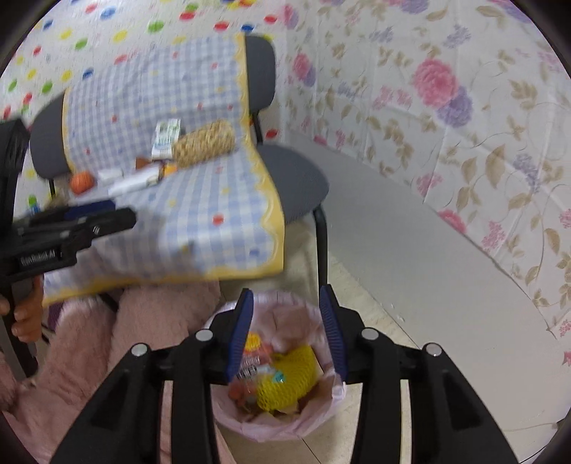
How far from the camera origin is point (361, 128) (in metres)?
0.510

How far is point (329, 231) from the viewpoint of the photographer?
2.749 feet

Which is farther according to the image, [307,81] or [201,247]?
[307,81]

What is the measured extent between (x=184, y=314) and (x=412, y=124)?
59.5 centimetres

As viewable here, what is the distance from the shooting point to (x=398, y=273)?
1.877ft

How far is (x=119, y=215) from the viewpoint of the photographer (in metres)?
0.127

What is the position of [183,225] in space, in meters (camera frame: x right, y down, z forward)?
(-0.139, -0.022, 0.280)

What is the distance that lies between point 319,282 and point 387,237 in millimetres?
271

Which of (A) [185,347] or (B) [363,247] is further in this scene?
(B) [363,247]

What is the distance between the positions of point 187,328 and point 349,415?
18.87 inches

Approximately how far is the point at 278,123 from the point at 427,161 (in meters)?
0.645

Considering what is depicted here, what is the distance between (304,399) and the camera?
0.348 m

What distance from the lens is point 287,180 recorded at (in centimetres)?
35.0

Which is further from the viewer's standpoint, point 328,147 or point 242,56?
point 328,147

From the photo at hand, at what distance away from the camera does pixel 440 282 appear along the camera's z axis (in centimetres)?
43.9

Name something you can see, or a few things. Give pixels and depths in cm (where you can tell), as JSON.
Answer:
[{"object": "yellow net", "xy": [289, 382]}, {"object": "clear wrapper", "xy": [250, 364]}, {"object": "pink-lined bin", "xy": [321, 414], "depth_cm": 24.7}]

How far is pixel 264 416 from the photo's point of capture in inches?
12.22

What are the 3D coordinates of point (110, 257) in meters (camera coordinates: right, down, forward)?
(-0.260, 0.025, 0.253)
